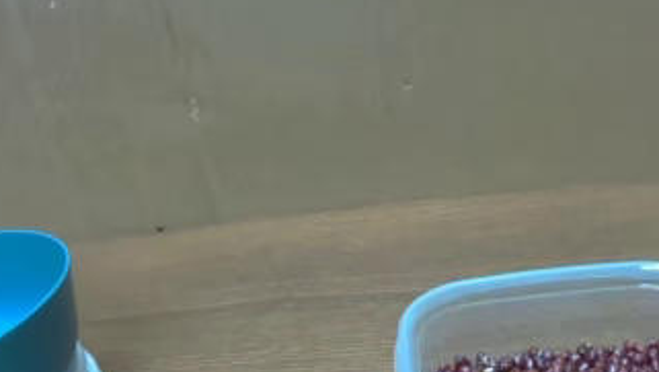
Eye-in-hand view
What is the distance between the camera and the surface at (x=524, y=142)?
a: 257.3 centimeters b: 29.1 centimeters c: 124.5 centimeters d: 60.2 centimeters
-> d
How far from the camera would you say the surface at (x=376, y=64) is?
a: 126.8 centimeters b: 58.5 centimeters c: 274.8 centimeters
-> b
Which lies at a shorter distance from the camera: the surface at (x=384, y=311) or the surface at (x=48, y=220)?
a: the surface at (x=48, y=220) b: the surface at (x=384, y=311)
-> b
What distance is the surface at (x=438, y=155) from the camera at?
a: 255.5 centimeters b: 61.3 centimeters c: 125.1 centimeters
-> b
